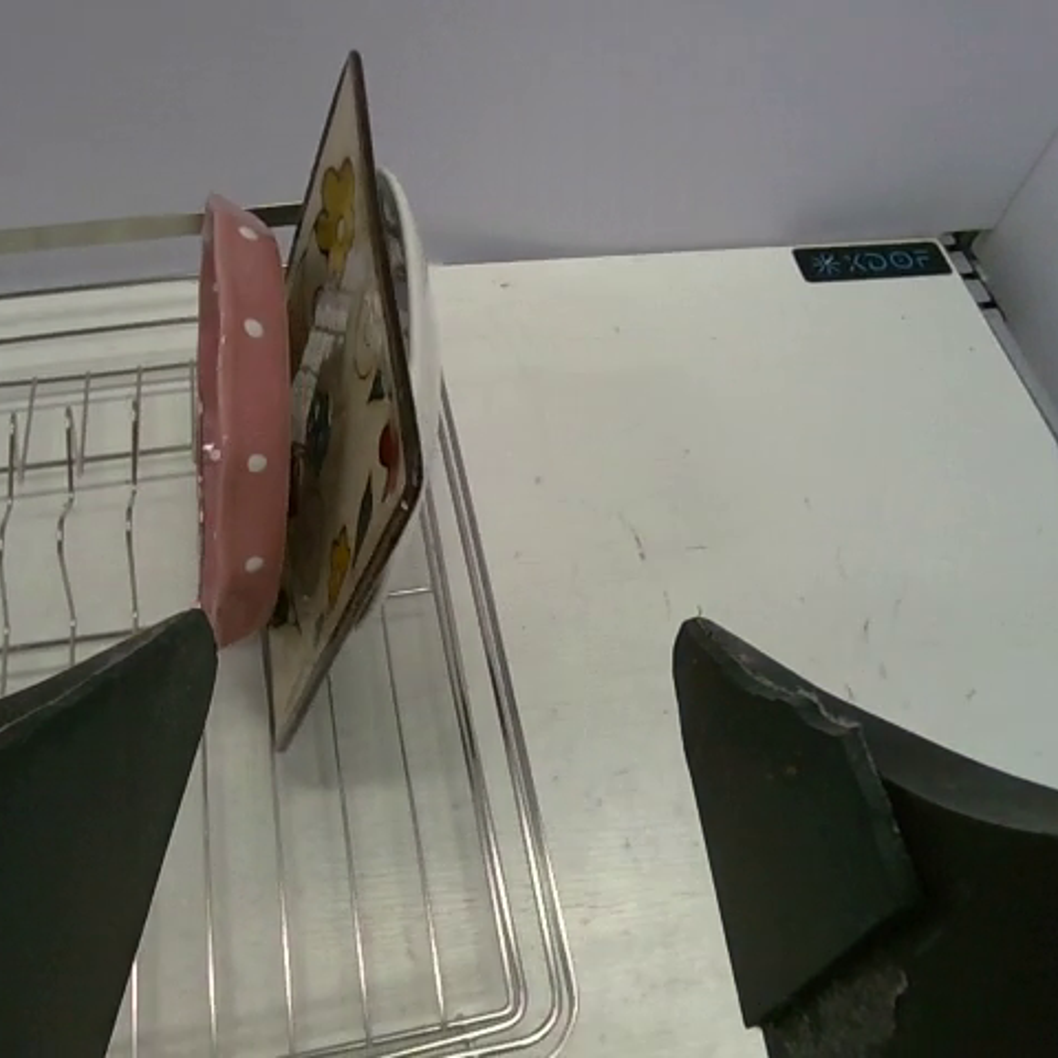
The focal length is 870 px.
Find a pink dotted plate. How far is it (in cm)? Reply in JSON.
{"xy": [245, 386], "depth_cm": 29.6}
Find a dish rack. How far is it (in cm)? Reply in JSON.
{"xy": [358, 891], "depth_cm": 38.6}
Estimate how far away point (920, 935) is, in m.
0.070
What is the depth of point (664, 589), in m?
0.469
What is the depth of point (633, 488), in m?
0.502
